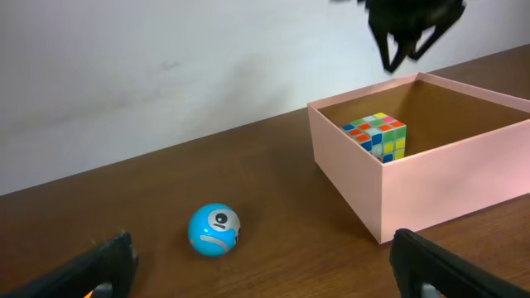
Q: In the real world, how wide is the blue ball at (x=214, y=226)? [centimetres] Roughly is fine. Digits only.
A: 6
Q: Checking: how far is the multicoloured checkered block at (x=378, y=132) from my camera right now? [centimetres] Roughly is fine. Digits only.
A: 37
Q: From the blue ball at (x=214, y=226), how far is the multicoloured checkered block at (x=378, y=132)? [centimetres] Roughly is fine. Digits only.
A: 25
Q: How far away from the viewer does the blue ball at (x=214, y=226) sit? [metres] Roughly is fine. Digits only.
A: 0.28
